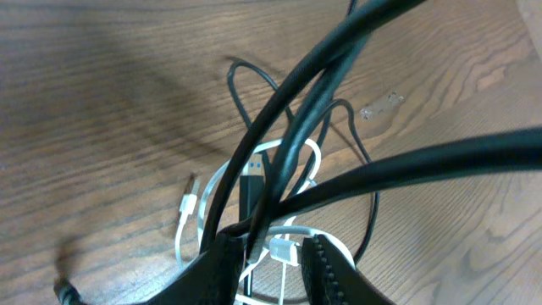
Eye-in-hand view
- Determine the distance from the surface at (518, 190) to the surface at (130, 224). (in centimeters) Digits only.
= 57
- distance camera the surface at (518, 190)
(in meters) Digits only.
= 0.45
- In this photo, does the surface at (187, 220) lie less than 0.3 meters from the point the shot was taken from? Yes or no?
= yes
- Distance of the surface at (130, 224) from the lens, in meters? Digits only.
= 0.20
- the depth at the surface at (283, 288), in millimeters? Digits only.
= 244
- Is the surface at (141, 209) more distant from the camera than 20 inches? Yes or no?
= no
